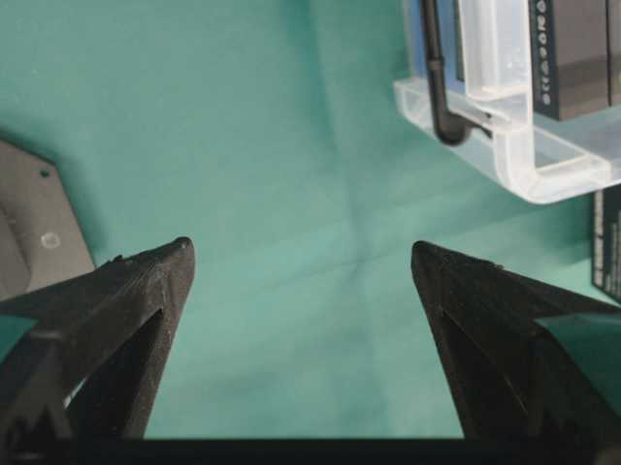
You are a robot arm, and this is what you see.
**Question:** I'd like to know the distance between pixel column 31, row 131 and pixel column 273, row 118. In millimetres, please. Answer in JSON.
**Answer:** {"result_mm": 155}

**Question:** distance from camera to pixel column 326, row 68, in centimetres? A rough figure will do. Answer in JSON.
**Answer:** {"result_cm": 42}

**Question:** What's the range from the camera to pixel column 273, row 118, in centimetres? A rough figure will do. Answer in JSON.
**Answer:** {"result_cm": 42}

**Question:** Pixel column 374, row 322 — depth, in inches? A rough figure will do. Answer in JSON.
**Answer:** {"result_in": 20}

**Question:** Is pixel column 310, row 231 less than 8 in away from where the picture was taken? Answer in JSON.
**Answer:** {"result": false}

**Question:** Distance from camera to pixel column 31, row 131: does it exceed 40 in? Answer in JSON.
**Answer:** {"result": false}

